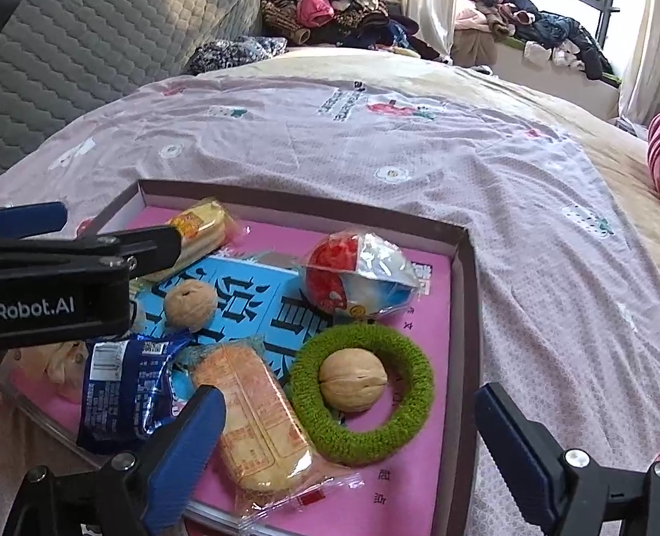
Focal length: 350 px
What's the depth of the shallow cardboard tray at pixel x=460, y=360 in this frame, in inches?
7in
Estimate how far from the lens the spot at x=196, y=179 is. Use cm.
34cm
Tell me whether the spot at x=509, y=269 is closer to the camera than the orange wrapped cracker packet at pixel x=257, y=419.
no
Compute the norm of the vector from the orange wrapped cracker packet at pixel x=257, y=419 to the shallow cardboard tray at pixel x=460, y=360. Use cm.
12cm
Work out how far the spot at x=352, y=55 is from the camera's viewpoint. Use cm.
111cm
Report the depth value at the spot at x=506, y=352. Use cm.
20cm
